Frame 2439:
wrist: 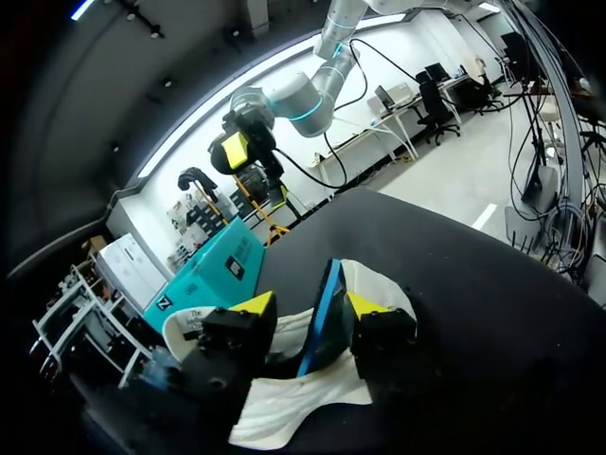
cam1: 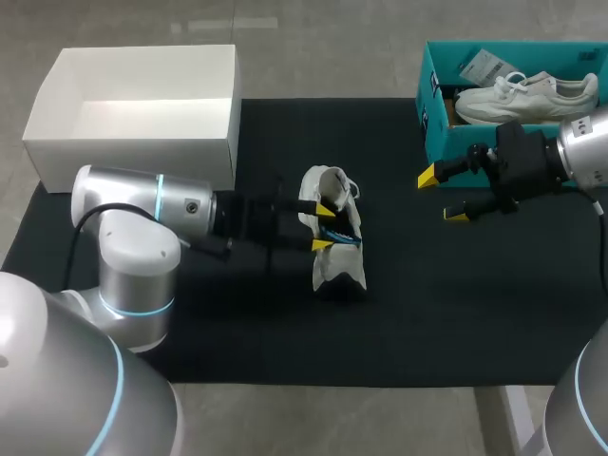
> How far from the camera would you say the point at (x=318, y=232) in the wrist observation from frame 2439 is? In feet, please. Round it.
2 ft
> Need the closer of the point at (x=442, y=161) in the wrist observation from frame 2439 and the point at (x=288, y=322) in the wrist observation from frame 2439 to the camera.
The point at (x=288, y=322) in the wrist observation from frame 2439
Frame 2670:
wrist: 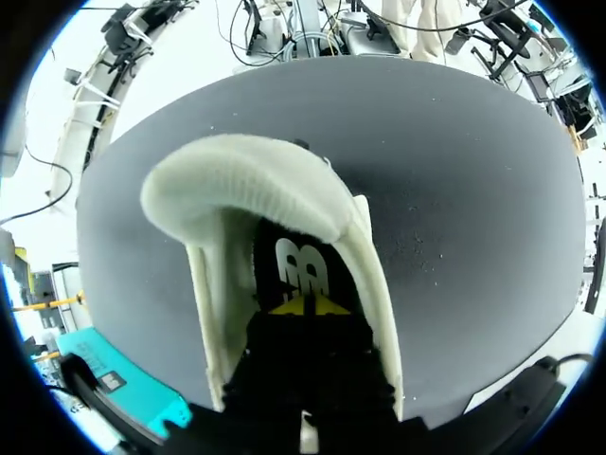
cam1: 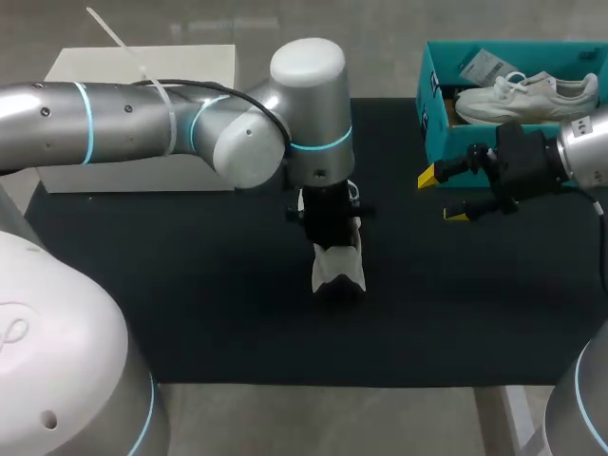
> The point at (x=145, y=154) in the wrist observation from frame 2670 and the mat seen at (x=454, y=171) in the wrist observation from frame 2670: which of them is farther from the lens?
The point at (x=145, y=154) in the wrist observation from frame 2670
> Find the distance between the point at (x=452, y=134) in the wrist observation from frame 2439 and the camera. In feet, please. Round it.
8 ft
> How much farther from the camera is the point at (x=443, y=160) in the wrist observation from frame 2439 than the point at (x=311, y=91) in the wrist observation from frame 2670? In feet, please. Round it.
6 ft
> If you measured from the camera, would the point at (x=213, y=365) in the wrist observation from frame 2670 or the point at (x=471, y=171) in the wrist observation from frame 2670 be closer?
The point at (x=213, y=365) in the wrist observation from frame 2670
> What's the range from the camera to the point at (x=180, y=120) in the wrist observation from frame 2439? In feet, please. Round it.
8 ft
